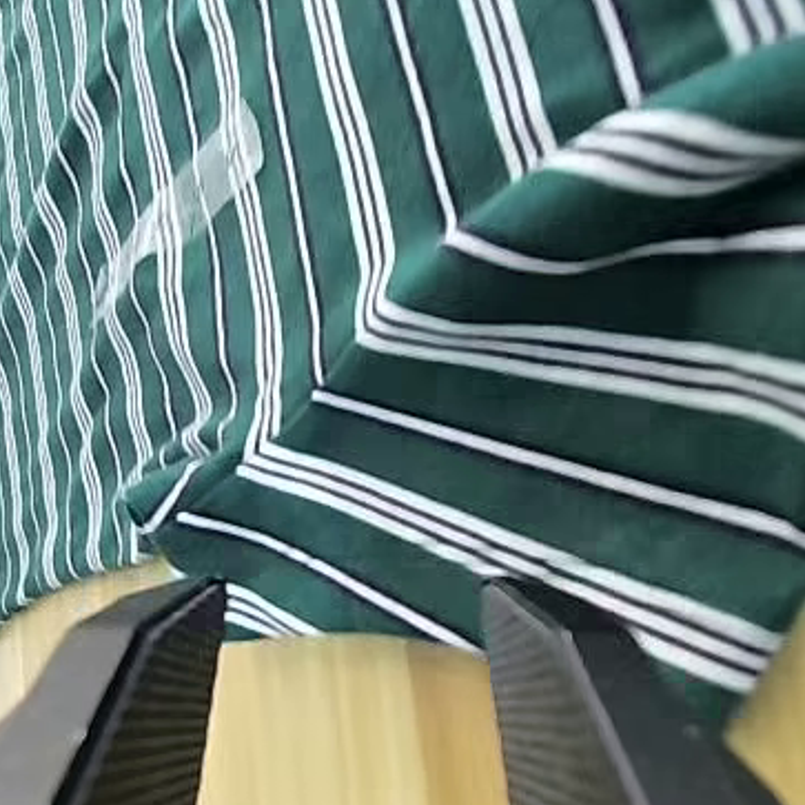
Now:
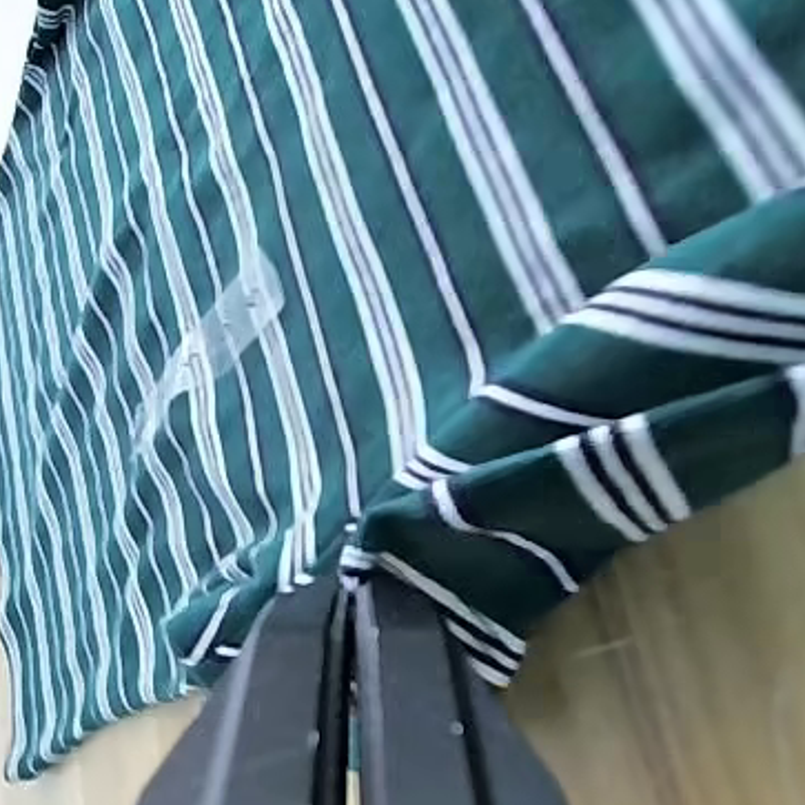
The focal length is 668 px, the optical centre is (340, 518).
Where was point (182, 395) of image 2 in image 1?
[149, 258]
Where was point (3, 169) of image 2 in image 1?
out of view
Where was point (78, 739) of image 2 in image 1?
[21, 605]
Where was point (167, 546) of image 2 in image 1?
[124, 416]
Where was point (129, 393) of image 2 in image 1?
[93, 254]
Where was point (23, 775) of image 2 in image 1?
out of view
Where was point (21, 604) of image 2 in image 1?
out of view
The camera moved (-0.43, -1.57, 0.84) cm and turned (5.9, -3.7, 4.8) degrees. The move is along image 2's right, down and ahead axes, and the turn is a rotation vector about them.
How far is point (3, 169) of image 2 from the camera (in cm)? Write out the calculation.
Match in image 1: out of view, so can't triangulate
Depth by eye ≈ 33.2 cm
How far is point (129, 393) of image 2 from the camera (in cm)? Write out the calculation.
Match in image 1: (93, 254)
Lens distortion: small
With the camera's turn undone = (93, 254) rotated by (-5.9, 3.7, -4.8) degrees = (131, 354)
Parallax in y = 354 - 393 = -39 px
Pixels from centre = 354 - 518 = -164 px
Depth = (focal length × move down - pixels from centre × move ahead) / parallax = (668 × (-1.57) - (-164) × 0.84) / (-39) = (-1048.76 - (-137.76)) / (-39) = -911 / (-39) = 23.4 cm
